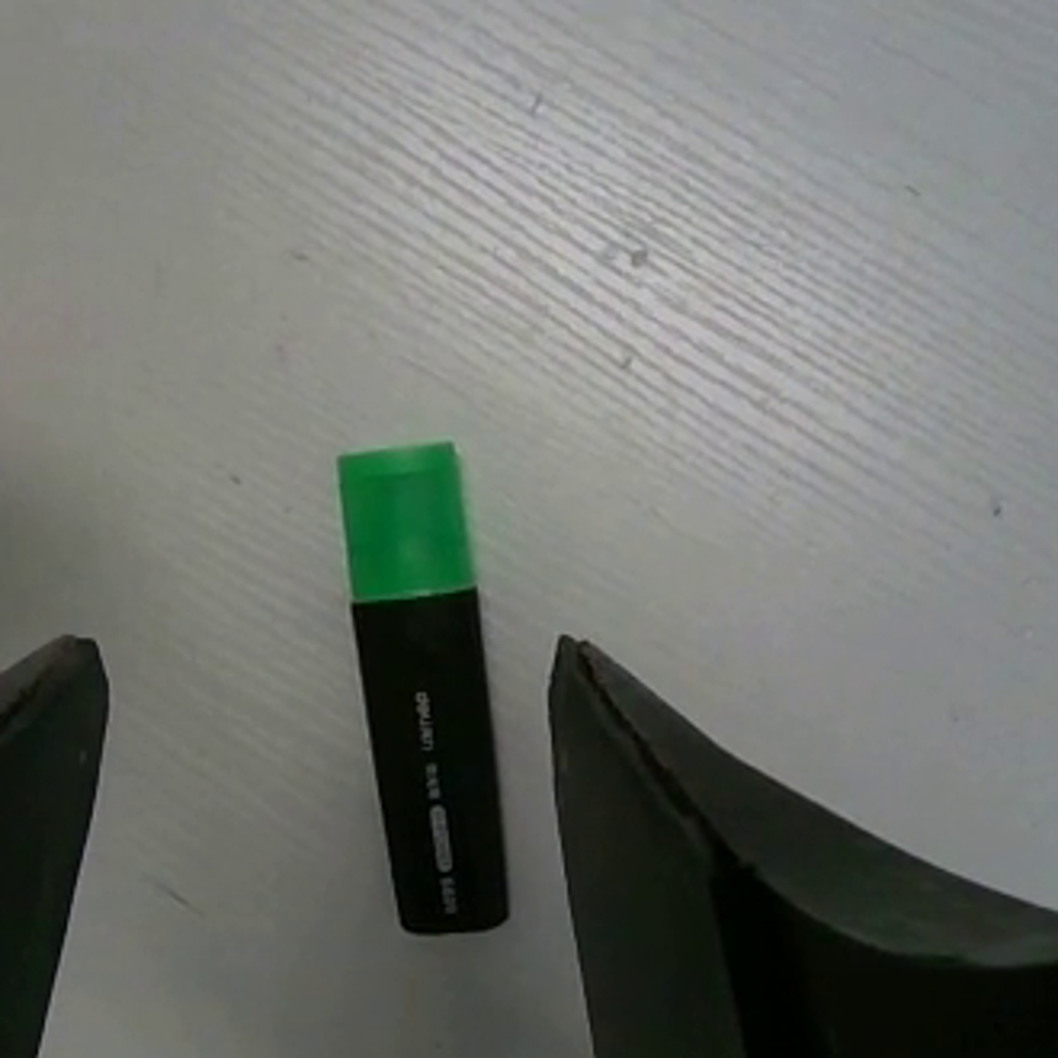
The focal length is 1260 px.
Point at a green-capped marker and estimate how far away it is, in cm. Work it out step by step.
Position in the image: (402, 495)
Edges: (398, 450), (451, 932)
Size in the image = sqrt((451 - 398)**2 + (932 - 450)**2) = 485 px
True size ~ 10.3 cm
Distance from the camera = focal length * true size / size in the image = 1260 * 10.3 / 485 = 26.8 cm
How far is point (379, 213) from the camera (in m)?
0.28
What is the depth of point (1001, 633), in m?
0.26
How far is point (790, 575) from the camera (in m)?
0.27
